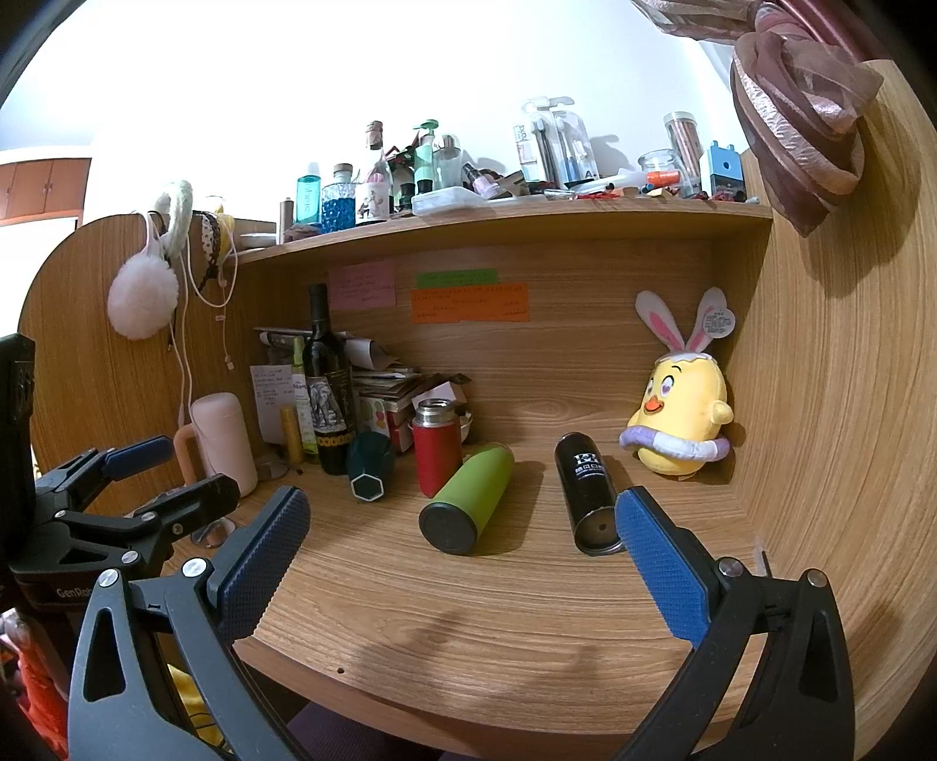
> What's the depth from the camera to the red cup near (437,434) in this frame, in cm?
43.6
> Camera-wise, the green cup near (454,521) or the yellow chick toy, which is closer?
green cup
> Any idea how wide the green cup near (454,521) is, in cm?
6.0
